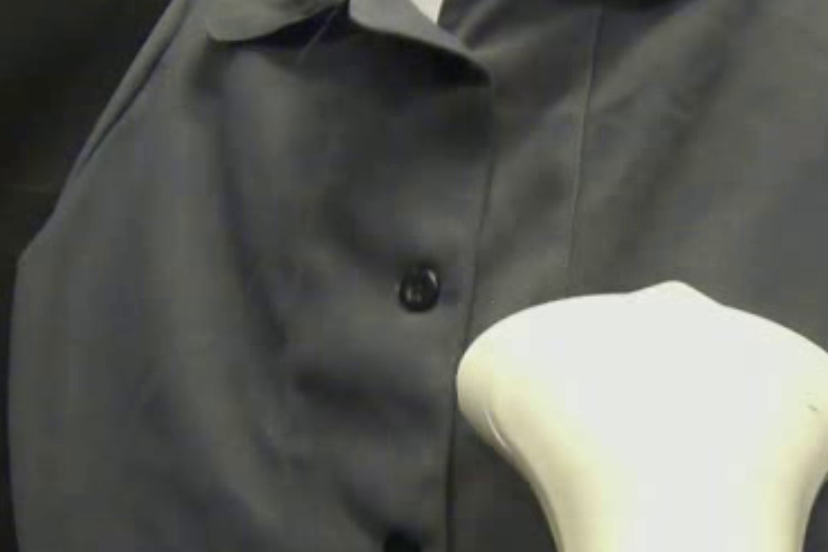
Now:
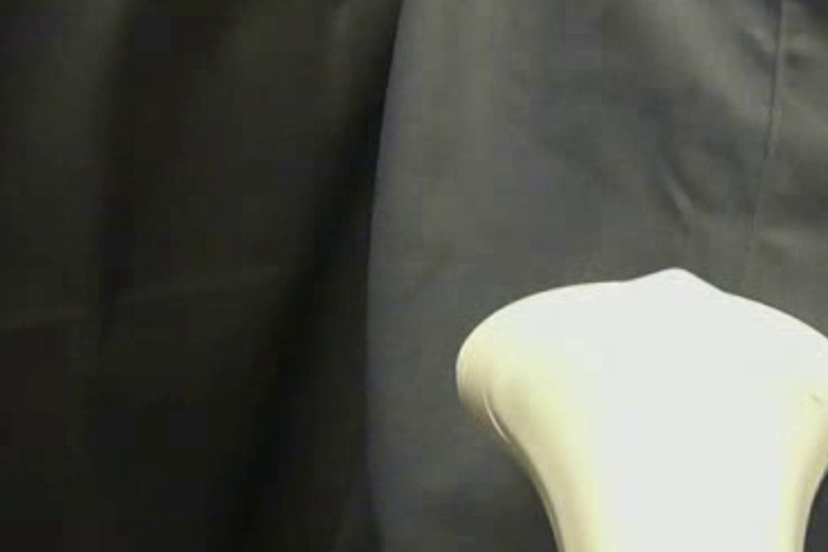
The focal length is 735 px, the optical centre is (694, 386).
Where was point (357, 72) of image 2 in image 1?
hidden
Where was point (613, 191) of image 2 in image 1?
out of view
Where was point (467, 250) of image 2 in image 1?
out of view
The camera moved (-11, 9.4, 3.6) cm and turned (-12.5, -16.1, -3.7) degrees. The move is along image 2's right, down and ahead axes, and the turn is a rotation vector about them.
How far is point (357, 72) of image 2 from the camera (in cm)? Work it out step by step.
In image 1: hidden, so can't triangulate
Estimated depth ~ 81.0 cm
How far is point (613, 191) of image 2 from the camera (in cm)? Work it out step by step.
In image 1: out of view, so can't triangulate
Estimated depth ~ 26.0 cm
